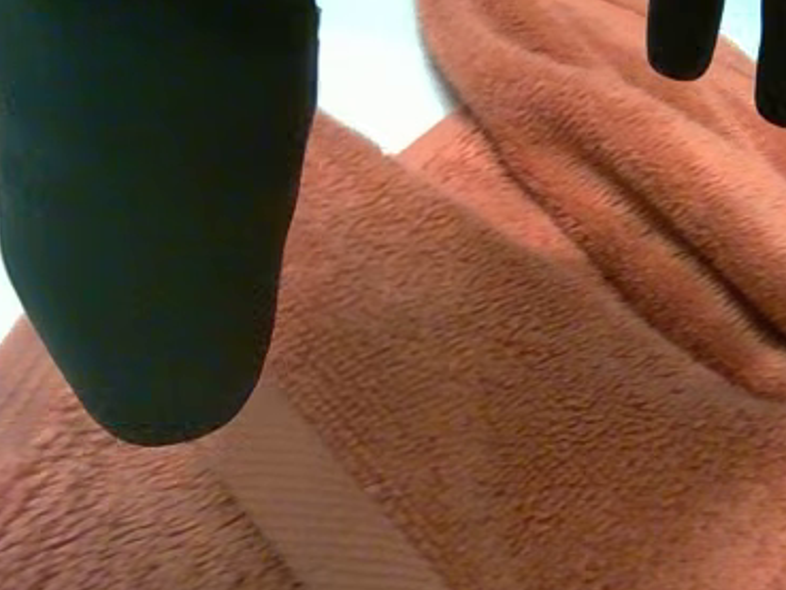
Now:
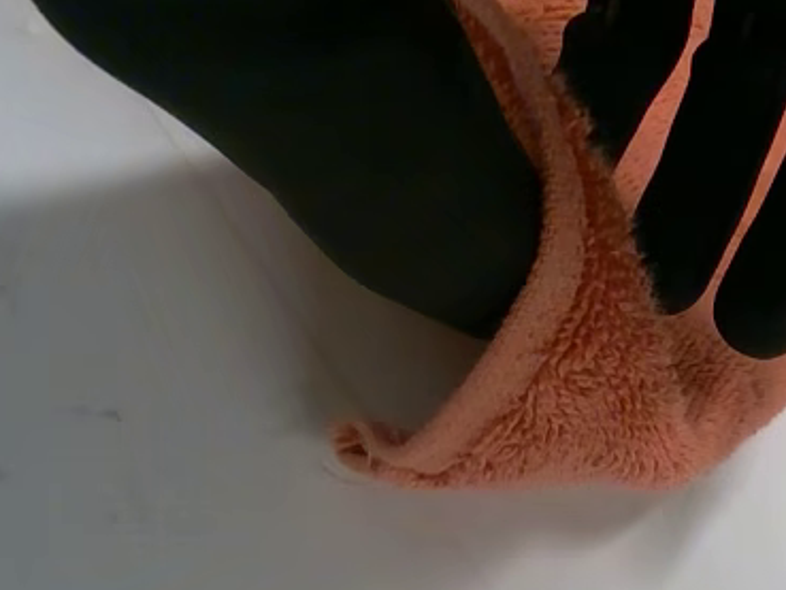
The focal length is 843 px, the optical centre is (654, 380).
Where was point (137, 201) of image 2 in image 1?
out of view
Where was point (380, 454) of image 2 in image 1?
out of view
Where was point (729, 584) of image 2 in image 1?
out of view
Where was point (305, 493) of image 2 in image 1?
out of view
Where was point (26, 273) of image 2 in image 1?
out of view
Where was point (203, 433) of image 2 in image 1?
out of view
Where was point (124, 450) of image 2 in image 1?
out of view
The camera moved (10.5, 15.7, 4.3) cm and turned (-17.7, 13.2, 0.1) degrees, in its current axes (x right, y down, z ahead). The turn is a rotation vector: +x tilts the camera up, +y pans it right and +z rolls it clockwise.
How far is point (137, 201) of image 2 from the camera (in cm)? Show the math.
In image 1: out of view, so can't triangulate
Depth ≈ 12.6 cm
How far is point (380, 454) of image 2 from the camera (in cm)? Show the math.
In image 1: out of view, so can't triangulate
Depth ≈ 13.1 cm
